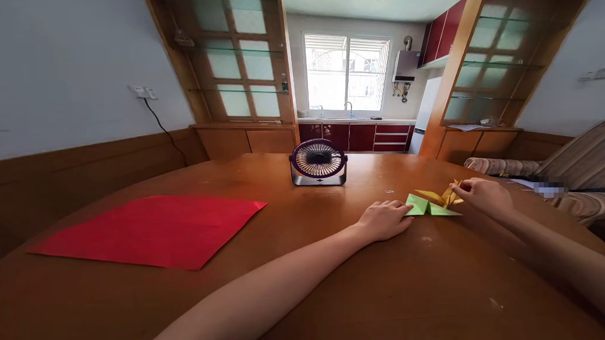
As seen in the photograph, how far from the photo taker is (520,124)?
1562 mm

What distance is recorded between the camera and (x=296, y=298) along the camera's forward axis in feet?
0.671

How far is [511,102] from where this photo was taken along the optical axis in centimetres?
159.0

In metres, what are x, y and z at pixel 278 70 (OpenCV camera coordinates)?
(-0.180, -1.154, 1.795)

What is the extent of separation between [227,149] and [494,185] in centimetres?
195.6

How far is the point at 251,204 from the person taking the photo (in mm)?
461

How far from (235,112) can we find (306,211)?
2048 mm

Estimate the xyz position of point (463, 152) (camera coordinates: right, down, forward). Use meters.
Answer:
(1.661, -0.257, 1.629)

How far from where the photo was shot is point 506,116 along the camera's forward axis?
1.664 metres

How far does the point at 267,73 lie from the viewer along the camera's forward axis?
184.2cm

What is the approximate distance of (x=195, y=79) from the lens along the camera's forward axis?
1930 millimetres

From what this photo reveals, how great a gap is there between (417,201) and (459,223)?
102mm

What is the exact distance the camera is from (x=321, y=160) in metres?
0.546

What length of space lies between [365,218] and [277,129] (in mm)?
1750

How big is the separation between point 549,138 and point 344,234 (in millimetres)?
2213

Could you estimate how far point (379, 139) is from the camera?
10.769 ft

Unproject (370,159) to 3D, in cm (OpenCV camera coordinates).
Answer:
(142.5, -30.0, 373.1)
